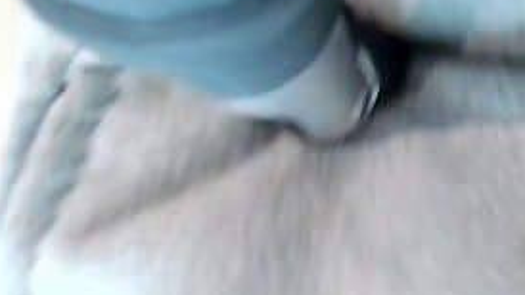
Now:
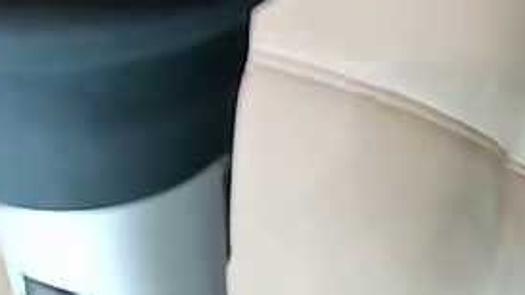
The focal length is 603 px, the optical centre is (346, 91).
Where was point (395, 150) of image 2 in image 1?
out of view
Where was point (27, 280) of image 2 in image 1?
on the gripper
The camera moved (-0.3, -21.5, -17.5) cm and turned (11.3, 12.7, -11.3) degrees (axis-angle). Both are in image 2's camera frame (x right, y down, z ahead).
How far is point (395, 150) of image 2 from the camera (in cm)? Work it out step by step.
Same point in image 1: out of view, so can't triangulate
Depth by eye ≈ 42.0 cm
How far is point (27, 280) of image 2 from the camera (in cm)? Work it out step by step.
Same point in image 1: it moves with the camera, so can't triangulate
Depth by eye ≈ 7.2 cm
